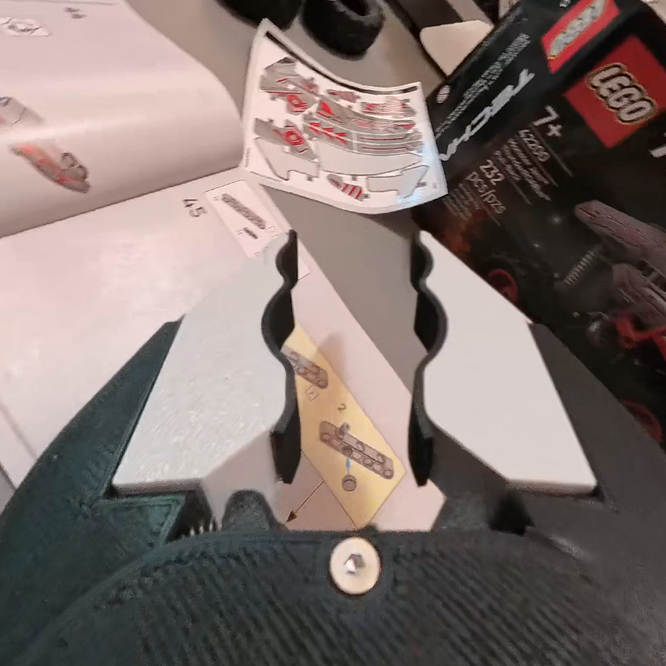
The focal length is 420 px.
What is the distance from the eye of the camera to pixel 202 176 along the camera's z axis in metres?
0.182

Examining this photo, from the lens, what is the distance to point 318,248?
203mm

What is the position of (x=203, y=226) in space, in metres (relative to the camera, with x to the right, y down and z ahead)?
(-0.054, -0.046, 0.173)

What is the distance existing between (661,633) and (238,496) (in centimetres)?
5.2

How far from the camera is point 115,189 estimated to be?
0.514 ft

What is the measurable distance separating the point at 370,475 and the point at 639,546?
0.124 m

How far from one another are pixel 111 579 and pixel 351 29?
305 millimetres

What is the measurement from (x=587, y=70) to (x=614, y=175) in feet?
0.143

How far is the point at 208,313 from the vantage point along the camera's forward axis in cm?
9.7

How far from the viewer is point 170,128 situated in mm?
161

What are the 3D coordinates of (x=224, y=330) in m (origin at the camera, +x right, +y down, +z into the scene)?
(-0.023, -0.002, 0.092)

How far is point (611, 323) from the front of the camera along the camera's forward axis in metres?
0.199

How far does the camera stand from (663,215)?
0.160 meters

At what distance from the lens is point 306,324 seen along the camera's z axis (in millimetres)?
185

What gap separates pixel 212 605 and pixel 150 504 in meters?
0.019

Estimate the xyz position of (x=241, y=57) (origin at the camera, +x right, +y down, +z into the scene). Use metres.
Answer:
(-0.053, -0.159, 0.223)

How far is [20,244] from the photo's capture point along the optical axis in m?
0.142
